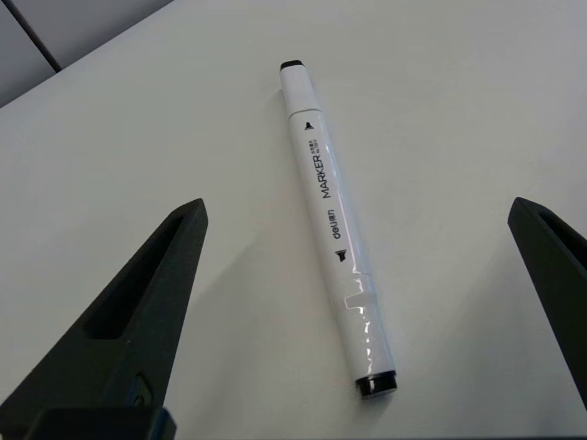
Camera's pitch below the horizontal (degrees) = 58°
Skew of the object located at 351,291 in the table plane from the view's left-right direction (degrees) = 80°
